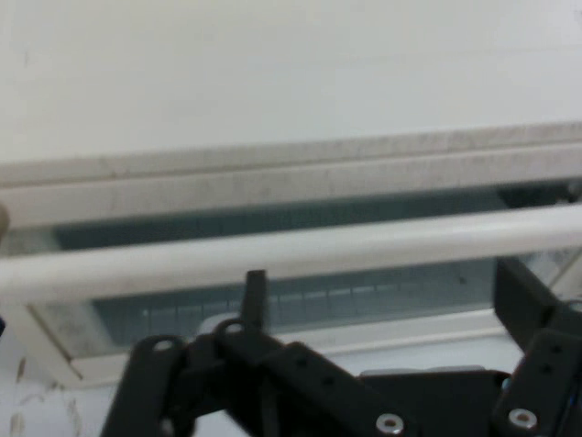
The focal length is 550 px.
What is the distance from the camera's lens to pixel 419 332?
0.50m

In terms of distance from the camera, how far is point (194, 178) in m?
0.28

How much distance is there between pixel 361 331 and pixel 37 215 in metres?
0.30

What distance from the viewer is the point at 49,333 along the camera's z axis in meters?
0.40

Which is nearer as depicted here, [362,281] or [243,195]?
[243,195]

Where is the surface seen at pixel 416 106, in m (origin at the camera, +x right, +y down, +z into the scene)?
(0.067, -0.060, 0.297)

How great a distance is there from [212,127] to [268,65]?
5.6 cm

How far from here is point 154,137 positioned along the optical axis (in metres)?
0.28

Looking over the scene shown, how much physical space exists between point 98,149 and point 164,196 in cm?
4.1

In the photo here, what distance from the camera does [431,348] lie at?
525 mm

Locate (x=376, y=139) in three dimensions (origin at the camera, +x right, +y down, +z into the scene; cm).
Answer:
(4.4, -4.1, 28.6)

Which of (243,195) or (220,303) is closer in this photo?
(243,195)

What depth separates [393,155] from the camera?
11.60 inches

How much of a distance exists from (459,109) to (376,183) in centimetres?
5.8

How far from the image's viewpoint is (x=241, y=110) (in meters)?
0.29

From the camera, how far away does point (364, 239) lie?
0.27 metres

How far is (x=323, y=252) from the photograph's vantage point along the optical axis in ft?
0.87

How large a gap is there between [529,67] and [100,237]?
0.27m

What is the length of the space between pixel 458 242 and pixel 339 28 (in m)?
0.15

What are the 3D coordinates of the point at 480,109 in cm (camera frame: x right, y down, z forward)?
(10.1, -5.8, 29.8)
